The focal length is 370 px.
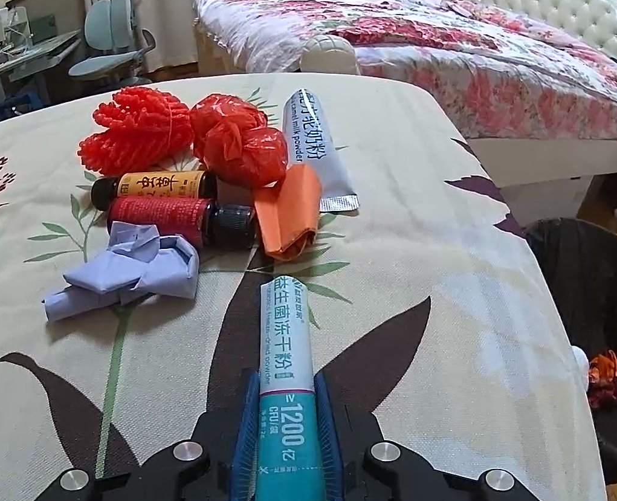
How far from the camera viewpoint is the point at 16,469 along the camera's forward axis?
0.288 ft

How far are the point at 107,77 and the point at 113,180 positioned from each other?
251.8cm

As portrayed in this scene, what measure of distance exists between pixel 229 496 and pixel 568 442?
138mm

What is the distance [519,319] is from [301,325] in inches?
4.20

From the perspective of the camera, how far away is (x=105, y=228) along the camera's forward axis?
0.186 metres

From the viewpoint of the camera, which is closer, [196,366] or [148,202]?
[196,366]

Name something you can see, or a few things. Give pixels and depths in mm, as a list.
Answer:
- teal-and-white sachet (287,384): 109 mm
- floral bedspread (439,239): 190 mm
- folded orange wrapper (290,211): 171 mm

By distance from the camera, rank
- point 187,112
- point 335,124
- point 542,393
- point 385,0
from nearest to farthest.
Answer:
point 542,393
point 187,112
point 335,124
point 385,0

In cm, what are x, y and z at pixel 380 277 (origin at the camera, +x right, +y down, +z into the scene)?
(3.2, 1.2, 16.6)

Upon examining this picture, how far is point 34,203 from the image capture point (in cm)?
21.1

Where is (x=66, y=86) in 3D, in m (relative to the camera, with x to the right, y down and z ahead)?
(-1.744, -1.273, 2.136)

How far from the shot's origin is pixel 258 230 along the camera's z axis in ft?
0.570

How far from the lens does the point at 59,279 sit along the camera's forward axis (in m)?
0.157

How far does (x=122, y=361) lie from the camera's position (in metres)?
0.127

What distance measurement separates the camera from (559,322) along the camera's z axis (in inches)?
6.26

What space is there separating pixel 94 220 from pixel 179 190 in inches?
2.50

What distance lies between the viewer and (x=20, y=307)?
14.3 cm

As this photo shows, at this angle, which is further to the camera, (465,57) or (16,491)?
(465,57)
